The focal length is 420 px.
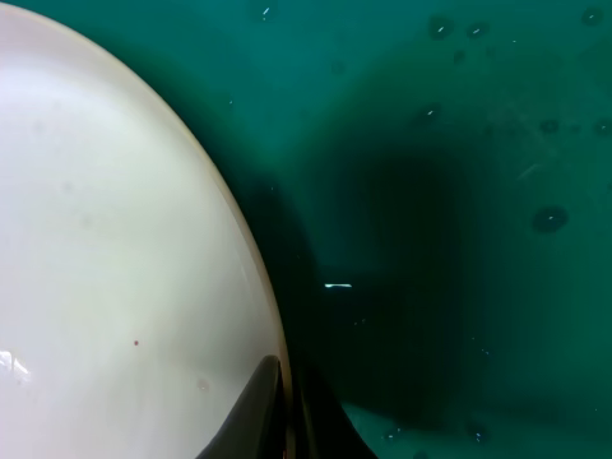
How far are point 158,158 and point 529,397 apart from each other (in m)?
0.104

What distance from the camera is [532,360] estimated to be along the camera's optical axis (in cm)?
9.0

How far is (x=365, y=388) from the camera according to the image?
3.91 inches

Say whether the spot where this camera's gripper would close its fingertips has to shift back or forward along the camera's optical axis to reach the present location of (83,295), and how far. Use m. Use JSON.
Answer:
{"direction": "forward", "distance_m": 0.022}

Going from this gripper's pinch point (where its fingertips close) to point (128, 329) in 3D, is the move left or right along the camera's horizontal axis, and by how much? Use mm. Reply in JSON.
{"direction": "left", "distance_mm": 45}

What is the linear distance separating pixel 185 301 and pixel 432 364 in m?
0.063

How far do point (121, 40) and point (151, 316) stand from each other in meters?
0.074

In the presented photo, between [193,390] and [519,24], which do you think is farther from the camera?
[193,390]

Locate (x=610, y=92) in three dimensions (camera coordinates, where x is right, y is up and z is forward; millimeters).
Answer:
(59, 27, 82)

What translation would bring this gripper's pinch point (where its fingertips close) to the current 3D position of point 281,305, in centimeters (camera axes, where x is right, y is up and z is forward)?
(-0.2, 1.6, 0.8)

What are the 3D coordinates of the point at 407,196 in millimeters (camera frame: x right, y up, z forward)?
(22, 7, 93)

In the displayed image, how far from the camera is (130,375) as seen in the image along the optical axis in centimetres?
11.5

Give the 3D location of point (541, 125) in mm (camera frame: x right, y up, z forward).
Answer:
(47, 21, 85)

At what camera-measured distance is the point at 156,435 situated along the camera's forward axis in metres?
0.115

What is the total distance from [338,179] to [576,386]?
6.7cm

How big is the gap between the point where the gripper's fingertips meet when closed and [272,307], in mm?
17

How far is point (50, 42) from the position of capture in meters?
0.110

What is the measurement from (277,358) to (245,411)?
25mm

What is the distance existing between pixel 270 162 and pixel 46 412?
10.6 centimetres

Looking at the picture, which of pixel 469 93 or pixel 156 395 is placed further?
pixel 156 395

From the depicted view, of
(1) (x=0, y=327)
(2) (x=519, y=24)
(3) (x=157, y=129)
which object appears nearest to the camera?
(2) (x=519, y=24)

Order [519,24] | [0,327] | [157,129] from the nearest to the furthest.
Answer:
1. [519,24]
2. [157,129]
3. [0,327]

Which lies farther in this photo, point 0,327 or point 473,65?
point 0,327

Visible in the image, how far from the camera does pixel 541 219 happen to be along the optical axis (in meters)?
0.087

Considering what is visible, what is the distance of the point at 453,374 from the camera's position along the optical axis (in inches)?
3.71

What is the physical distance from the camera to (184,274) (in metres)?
0.108

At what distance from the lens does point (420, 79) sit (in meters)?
0.089
